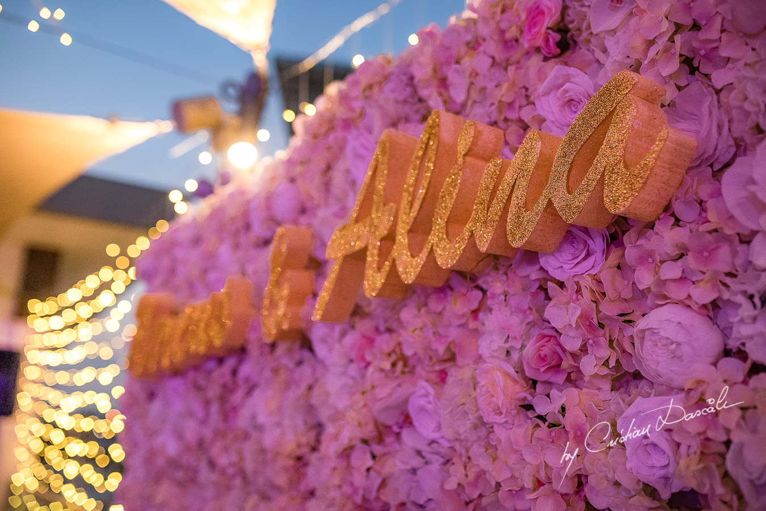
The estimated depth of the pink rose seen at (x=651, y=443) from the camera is 583 millimetres.
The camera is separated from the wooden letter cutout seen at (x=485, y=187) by 754 millimetres.
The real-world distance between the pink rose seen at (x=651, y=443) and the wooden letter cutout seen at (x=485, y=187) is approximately 310 millimetres.
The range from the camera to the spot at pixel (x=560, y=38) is 763 millimetres.
